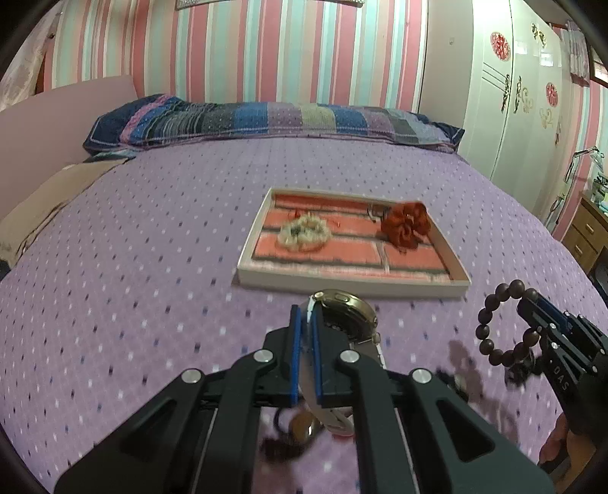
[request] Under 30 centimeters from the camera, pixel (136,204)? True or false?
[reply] False
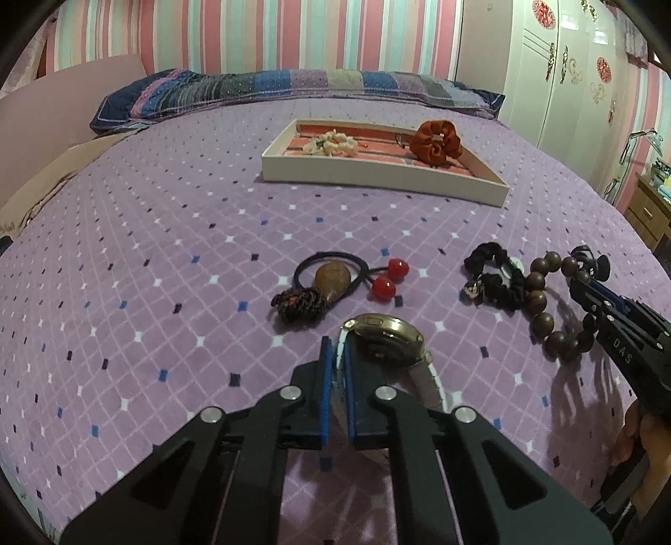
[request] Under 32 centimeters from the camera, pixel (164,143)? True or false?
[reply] False
